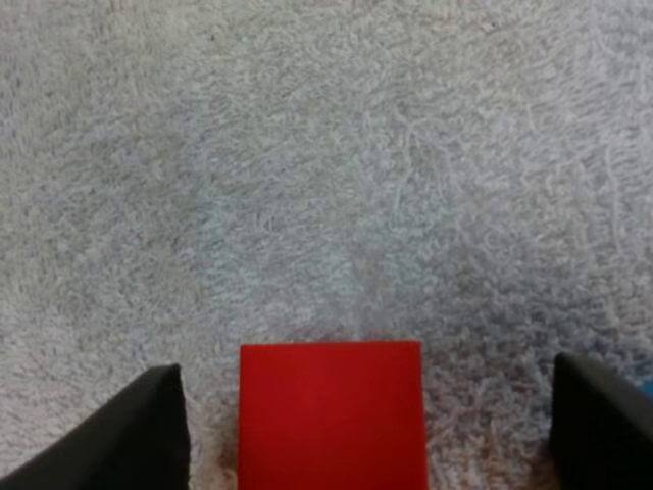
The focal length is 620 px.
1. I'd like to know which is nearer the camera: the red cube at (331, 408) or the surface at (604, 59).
Going with the red cube at (331, 408).
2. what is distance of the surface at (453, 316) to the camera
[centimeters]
Approximately 16.4 cm.
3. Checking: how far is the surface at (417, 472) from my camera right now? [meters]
About 0.120 m.
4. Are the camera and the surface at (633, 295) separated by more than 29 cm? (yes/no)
no
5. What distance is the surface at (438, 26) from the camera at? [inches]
7.2 in, roughly.
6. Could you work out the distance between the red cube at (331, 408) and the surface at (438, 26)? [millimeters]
approx 119 mm
